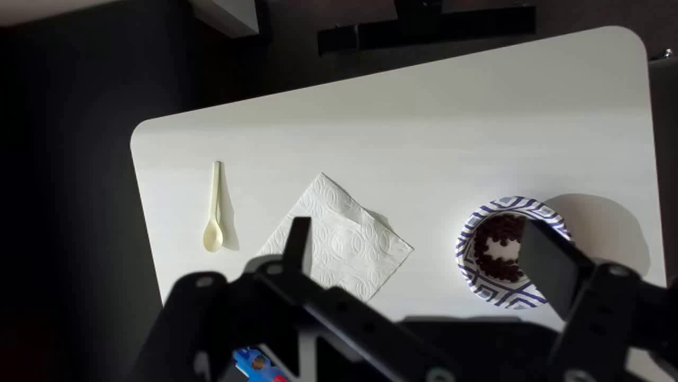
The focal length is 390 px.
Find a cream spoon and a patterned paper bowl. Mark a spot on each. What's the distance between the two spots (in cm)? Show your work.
Cream spoon: at (214, 212), depth ≈ 63.2 cm
Patterned paper bowl: at (469, 265), depth ≈ 53.0 cm
Difference across the image ≈ 38.6 cm
Depth difference = 63.2 - 53.0 = 10.2 cm
Distance = √(difference across the image² + depth difference²) = √(38.6² + 10.2²) = 39.9 cm
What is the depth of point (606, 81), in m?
0.491
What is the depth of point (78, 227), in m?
1.002
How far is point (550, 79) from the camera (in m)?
0.504
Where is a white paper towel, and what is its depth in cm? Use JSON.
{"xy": [349, 244], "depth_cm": 58.9}
